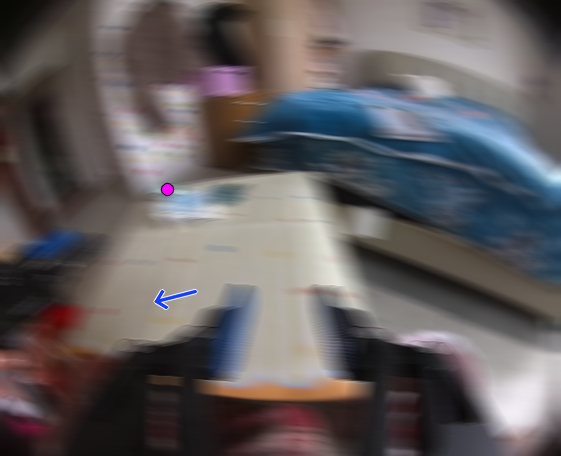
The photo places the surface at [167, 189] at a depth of 48.4 centimetres.
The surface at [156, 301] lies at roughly 26.5 centimetres from the camera.
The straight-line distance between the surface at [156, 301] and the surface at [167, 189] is 32.6 centimetres.
